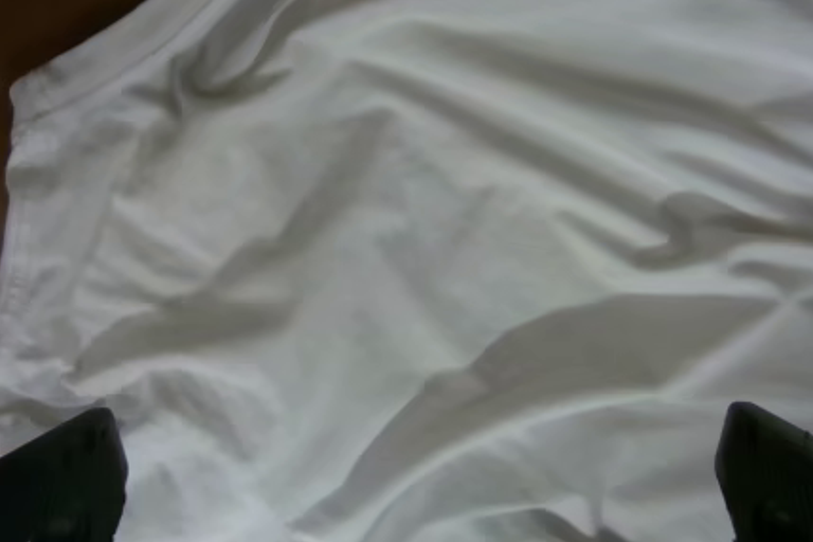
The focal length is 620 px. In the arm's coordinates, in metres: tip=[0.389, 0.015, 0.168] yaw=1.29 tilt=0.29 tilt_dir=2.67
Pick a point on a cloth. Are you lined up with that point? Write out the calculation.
Cloth: pixel (527, 169)
Spot straight below the gripper: (402, 228)
Error right in the picture ≈ 0.055 m
Error up in the picture ≈ 0.026 m
Picture right, in the arm's axes = (cos(yaw), sin(yaw)) = (cos(1.29), sin(1.29)) = (0.277, 0.961)
Picture up, in the arm's axes = (-sin(yaw), cos(yaw)) = (-0.961, 0.277)
Move = error right · picture right + error up · picture up = 0.055 · (0.277, 0.961) + 0.026 · (-0.961, 0.277) = (-0.010, 0.060) m
Target = tip + move = (0.389, 0.015) + (-0.010, 0.060) = (0.379, 0.075) m
Length of the move = √((-0.010)² + 0.060²) = 0.061 m
Lined up (within 0.02 m)? 0.061 ≥ 0.02, so no
